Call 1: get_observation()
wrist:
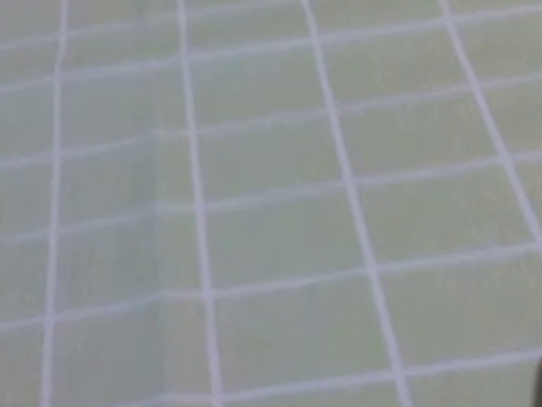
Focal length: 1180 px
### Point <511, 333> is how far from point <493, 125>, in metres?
0.090 meters

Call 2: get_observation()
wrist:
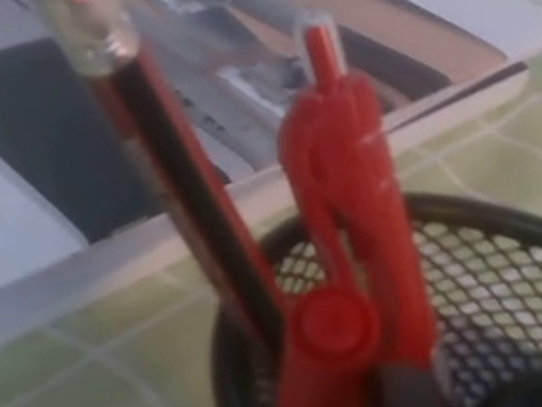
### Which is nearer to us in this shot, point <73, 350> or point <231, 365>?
Point <231, 365>

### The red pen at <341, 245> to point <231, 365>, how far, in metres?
0.031 meters

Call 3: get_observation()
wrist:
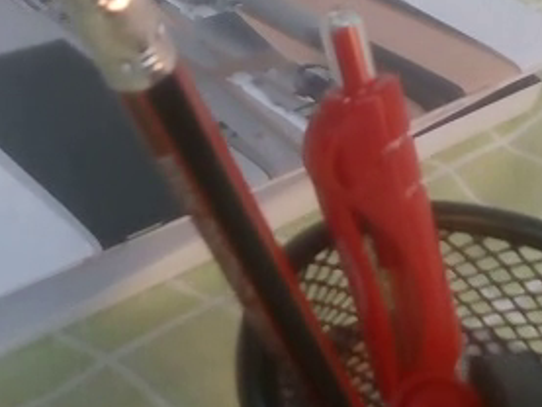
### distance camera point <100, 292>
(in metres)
0.289 meters

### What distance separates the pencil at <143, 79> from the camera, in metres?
0.119 meters

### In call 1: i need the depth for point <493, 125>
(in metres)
0.382 meters

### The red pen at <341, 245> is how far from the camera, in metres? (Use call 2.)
0.180 meters

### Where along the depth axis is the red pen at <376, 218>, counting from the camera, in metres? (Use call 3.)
0.173 meters

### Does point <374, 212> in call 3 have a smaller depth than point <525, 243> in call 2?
Yes

